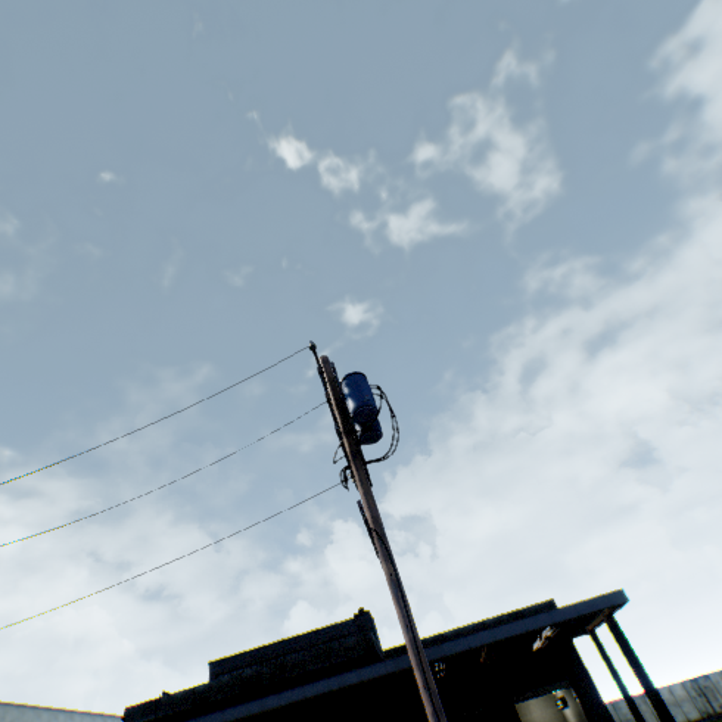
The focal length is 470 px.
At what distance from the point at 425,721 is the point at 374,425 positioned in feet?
54.8

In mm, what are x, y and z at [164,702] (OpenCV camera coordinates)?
(-7559, 13128, 16595)

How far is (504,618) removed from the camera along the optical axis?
20.7 m

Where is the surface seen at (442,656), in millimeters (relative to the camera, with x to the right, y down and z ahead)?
(2629, 10034, 15549)

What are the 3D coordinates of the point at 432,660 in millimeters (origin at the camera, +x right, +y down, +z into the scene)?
(2466, 10982, 16729)

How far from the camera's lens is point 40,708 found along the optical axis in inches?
923

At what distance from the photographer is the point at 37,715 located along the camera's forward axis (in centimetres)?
2311

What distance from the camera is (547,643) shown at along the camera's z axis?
19978 mm

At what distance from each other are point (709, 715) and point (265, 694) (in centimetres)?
4707

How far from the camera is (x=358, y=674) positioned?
1545 cm

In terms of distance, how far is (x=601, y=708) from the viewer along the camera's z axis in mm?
18396

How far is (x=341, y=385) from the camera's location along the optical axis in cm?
893

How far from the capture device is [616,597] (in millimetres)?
16154

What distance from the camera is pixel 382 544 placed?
7257 millimetres
